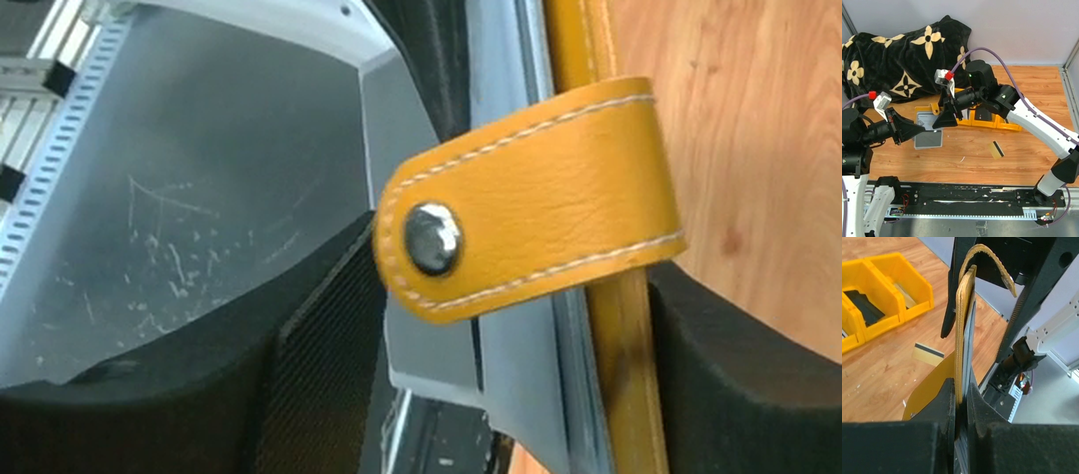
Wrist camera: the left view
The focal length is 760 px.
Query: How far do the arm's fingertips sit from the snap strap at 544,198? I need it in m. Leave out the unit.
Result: 0.061
